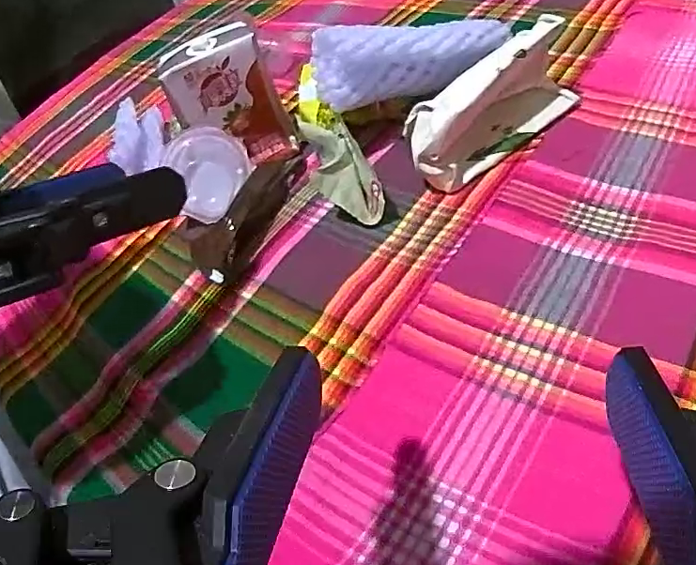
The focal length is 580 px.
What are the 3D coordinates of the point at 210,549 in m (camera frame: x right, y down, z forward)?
(-0.020, 0.036, 0.071)

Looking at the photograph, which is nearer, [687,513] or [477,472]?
[687,513]

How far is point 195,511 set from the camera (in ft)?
0.256

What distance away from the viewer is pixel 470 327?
19.6cm

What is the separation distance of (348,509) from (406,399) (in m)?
0.041

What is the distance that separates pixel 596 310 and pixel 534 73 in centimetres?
11.8

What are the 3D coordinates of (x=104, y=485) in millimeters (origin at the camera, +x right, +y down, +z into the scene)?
(-92, 76, 193)

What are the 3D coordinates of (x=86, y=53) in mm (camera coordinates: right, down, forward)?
(-1329, -1057, 2476)

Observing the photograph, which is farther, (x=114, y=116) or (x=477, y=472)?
(x=114, y=116)

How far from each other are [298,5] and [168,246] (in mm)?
292

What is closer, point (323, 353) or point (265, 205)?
point (323, 353)

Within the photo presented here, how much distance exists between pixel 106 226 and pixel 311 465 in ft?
0.335

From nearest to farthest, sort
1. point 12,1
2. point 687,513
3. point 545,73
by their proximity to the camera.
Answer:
point 687,513, point 545,73, point 12,1

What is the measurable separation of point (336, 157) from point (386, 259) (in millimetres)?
68

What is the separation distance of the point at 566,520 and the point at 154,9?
2.982 metres

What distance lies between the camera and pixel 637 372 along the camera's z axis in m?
0.100

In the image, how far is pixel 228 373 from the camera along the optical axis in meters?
0.216

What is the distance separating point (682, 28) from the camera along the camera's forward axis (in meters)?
0.277

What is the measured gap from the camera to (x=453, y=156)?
0.772ft

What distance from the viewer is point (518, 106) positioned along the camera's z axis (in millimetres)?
244

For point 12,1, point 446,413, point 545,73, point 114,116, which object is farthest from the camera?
point 12,1

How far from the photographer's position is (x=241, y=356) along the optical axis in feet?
0.721

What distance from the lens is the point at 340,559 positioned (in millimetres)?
157
